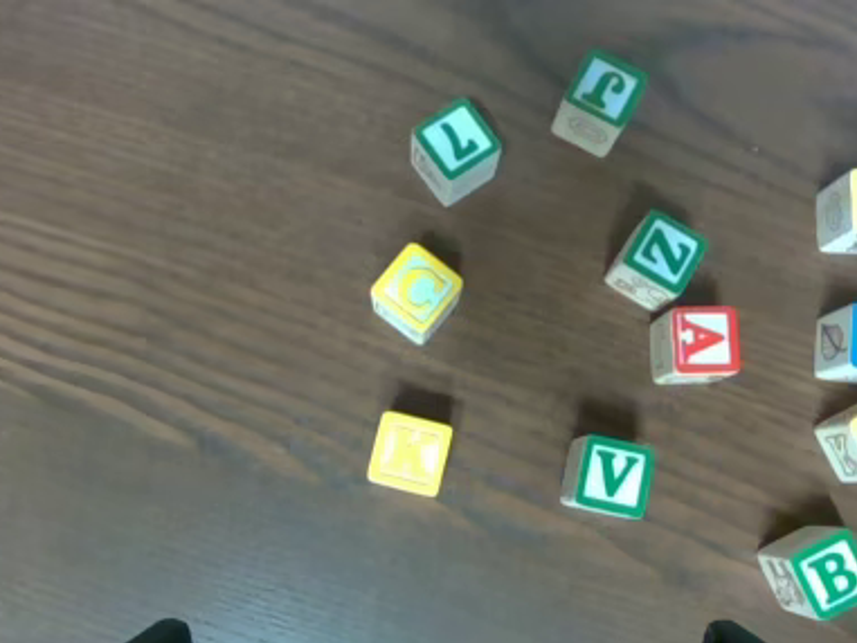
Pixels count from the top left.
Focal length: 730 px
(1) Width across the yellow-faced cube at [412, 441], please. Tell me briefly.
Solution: Approximately 1.2 inches.
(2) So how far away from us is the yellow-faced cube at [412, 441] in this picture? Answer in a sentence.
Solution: The camera is 12.0 inches from the yellow-faced cube at [412, 441].
